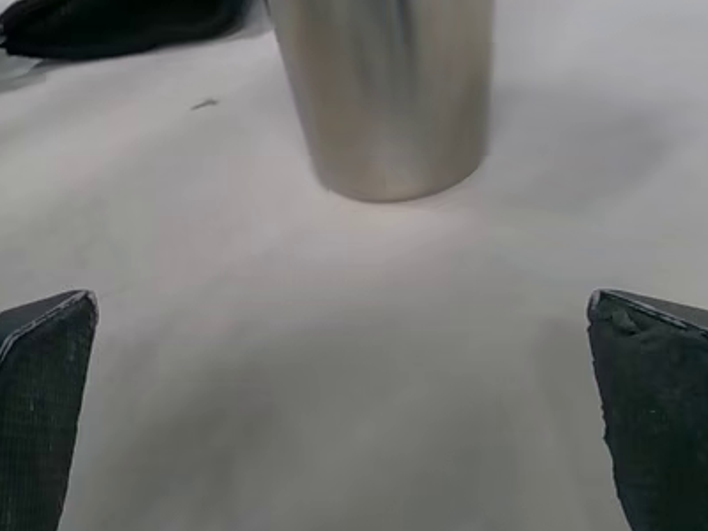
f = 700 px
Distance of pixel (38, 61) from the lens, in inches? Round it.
11
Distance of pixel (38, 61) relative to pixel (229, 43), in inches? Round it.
4
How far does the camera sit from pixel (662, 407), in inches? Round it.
3
